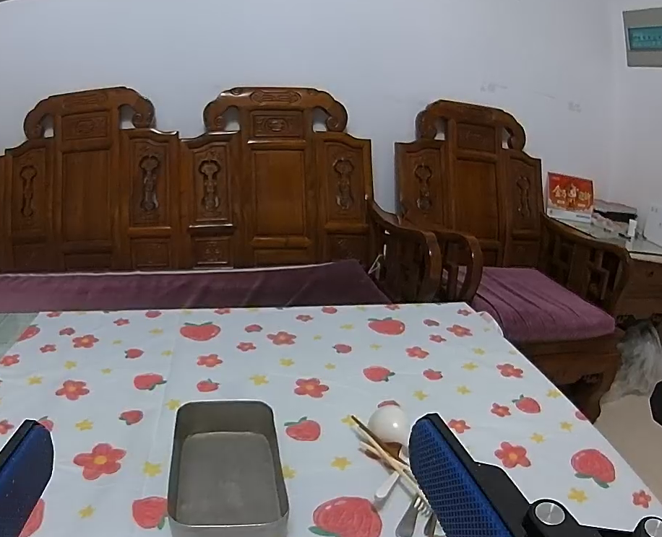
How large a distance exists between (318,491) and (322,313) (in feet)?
1.678

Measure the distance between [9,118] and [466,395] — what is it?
1778 millimetres

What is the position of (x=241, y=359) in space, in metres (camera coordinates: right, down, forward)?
(-0.154, 0.159, 0.748)

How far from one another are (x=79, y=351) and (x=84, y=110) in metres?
1.086

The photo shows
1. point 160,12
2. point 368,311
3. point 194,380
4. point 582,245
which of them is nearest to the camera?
point 194,380

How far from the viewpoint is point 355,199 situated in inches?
64.22

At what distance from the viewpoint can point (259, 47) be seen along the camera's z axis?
1.486 meters

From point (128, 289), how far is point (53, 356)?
2.040ft

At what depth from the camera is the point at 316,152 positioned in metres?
1.592

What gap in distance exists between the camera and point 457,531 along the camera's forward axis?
85 mm

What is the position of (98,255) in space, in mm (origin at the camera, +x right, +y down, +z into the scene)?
(-827, -54, 1439)

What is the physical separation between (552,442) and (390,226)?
2.928ft

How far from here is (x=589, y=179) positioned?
1.840m

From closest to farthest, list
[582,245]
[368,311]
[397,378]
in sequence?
[397,378] → [368,311] → [582,245]

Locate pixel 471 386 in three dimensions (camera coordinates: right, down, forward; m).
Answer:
(0.249, 0.195, 0.722)

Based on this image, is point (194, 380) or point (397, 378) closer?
point (194, 380)

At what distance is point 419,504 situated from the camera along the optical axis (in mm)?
461

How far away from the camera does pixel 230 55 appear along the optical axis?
4.830 ft

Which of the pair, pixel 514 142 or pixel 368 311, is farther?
pixel 514 142

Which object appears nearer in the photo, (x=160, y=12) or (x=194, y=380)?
(x=194, y=380)

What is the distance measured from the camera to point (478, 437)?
1.937ft

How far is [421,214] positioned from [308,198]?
44.8 centimetres

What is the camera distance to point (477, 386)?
72.4 centimetres
